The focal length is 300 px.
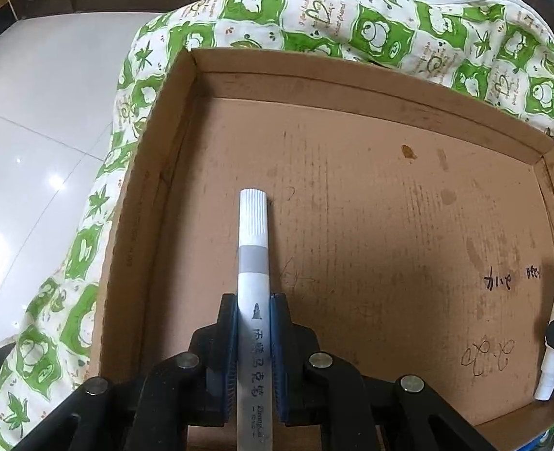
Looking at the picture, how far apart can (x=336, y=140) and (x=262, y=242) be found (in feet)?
0.262

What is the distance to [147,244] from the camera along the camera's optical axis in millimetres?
118

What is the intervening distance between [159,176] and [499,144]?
0.237 meters

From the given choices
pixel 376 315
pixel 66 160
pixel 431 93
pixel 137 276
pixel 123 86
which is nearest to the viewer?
pixel 137 276

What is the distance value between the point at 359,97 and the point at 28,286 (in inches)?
30.44

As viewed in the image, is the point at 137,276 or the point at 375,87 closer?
the point at 137,276

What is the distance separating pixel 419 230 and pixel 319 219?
5.8cm

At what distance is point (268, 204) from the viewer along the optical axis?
0.146 meters

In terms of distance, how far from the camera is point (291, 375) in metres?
0.075

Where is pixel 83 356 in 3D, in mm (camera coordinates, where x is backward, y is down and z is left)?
(-110, 62, 90)

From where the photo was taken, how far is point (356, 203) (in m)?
0.153

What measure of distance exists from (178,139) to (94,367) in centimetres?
11.4

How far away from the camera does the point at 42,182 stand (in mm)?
636

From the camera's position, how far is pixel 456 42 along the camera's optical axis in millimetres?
168

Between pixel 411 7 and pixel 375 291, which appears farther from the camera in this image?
pixel 411 7

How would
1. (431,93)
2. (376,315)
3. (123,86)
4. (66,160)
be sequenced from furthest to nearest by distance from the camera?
(66,160) > (123,86) > (431,93) > (376,315)

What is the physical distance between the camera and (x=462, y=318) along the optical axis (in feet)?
0.446

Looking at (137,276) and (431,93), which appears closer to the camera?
(137,276)

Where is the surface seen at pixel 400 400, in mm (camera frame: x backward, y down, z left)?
(-63, 45, -33)

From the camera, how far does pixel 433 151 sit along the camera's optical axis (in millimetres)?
175

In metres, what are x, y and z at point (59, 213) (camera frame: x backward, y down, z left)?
(-0.609, -0.031, 0.544)

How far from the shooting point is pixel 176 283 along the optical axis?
0.414ft

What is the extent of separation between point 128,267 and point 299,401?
7.8 centimetres
